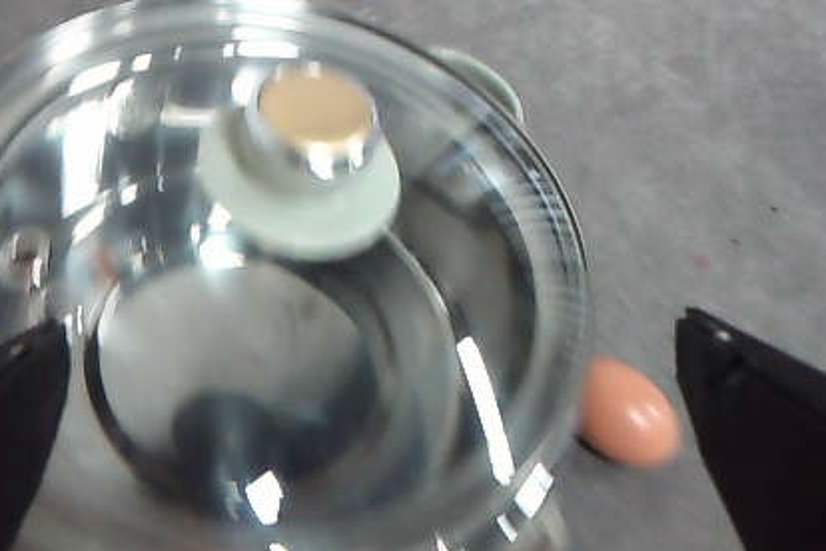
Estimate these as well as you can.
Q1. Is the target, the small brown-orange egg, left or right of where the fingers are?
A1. right

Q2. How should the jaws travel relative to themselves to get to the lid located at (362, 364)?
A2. 5 mm left, 170 mm down, 255 mm forward

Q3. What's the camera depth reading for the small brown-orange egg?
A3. 436 mm

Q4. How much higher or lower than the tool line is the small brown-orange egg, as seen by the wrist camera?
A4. 195 mm down

